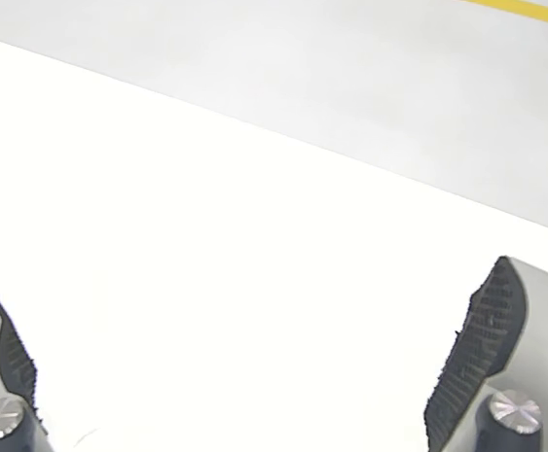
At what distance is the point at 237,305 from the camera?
0.34 meters

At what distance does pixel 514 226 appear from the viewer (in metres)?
0.37

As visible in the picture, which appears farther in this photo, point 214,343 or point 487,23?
point 487,23

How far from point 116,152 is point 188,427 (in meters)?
0.26

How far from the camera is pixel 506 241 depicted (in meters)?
0.37

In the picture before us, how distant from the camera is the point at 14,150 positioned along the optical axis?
42.7cm

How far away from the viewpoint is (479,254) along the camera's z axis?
36.0 cm

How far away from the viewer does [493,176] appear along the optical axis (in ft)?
4.01

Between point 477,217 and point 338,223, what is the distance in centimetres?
11.4

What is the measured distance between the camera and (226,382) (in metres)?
0.31

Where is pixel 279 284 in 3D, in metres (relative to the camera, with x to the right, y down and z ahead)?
(0.002, 0.043, 0.347)

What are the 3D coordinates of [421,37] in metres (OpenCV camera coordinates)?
(0.477, -0.622, 1.570)

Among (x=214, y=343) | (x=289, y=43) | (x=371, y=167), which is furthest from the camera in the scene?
(x=289, y=43)

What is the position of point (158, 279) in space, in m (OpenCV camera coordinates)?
(-0.090, 0.040, 0.350)

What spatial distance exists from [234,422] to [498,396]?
0.800 feet

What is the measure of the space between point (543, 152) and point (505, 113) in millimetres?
166

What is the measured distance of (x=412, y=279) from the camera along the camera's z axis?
0.35m

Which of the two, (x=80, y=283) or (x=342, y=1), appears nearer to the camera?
(x=80, y=283)

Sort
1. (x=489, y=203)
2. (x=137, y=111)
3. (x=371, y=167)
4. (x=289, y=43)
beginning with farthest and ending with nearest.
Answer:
(x=289, y=43), (x=489, y=203), (x=137, y=111), (x=371, y=167)

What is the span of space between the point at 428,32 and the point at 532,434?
172.5cm

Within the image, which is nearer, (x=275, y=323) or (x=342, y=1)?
(x=275, y=323)

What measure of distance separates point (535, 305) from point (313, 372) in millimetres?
238

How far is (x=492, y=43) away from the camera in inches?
61.09
